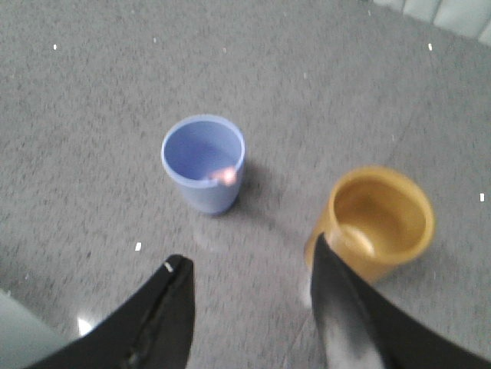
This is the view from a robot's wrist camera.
(1) What is the current distance between the fingertips and the blue cup? Don't use digits.
Solution: two hundred ninety-four millimetres
